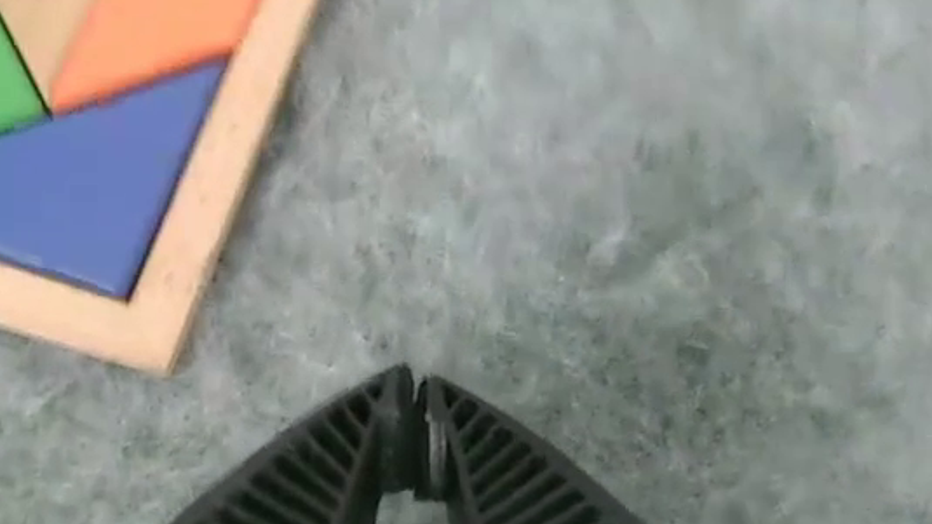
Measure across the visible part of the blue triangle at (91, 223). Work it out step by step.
Physical size ≈ 3.4 cm
Edges: (55, 117), (116, 295)
Size in pixels = √((116 − 55)² + (295 − 117)²) = 188 px
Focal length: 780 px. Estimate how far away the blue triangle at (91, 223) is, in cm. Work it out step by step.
Distance from the camera = focal length × physical size ÷ size in pixels = 780 × 3.4 ÷ 188 = 14.1 cm
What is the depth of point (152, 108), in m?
0.143
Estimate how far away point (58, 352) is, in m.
0.139
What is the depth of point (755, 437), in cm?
16.6
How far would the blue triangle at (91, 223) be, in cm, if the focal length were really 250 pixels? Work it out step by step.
Distance from the camera = focal length × physical size ÷ size in pixels = 250 × 3.4 ÷ 188 = 4.5 cm
